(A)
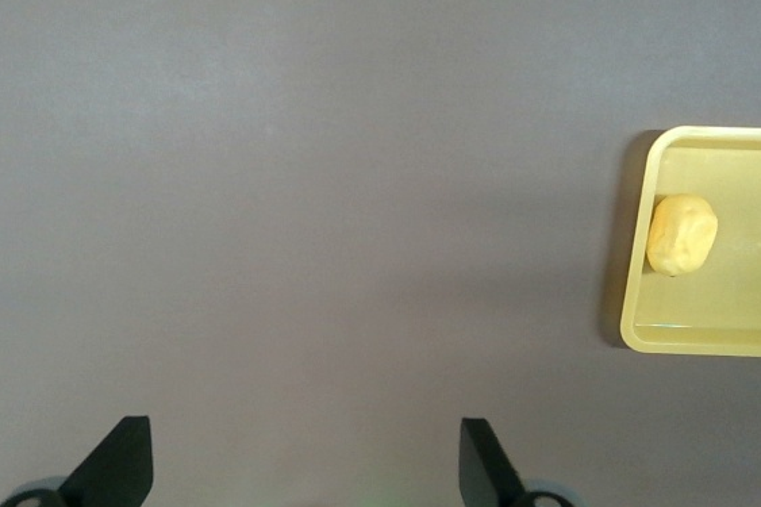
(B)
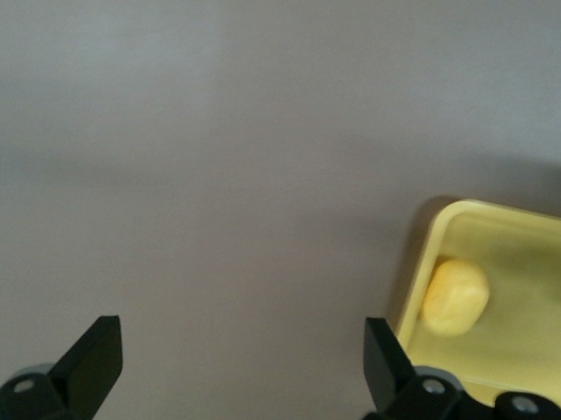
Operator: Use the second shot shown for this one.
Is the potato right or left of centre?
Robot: right
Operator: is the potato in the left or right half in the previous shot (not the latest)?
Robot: right
